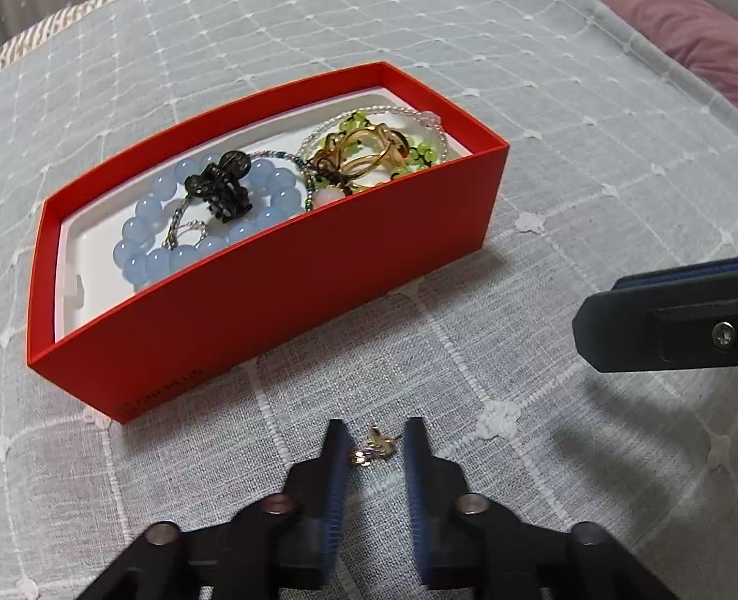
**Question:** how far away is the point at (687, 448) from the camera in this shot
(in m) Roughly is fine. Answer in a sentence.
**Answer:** The estimated depth of the point at (687, 448) from the camera is 0.10 m.

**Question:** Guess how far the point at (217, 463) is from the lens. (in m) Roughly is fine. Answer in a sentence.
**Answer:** The estimated depth of the point at (217, 463) from the camera is 0.12 m.

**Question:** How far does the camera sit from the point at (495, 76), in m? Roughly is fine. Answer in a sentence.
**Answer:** The camera is separated from the point at (495, 76) by 0.28 m.

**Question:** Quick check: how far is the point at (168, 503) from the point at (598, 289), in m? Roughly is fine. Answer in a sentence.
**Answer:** The segment joining the point at (168, 503) and the point at (598, 289) has a length of 0.20 m.

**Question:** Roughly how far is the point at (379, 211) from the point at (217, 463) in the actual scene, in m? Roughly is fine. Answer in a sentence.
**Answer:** A string stretched from the point at (379, 211) to the point at (217, 463) would measure 0.10 m.

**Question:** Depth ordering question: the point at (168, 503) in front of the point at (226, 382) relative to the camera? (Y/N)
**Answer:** Y.

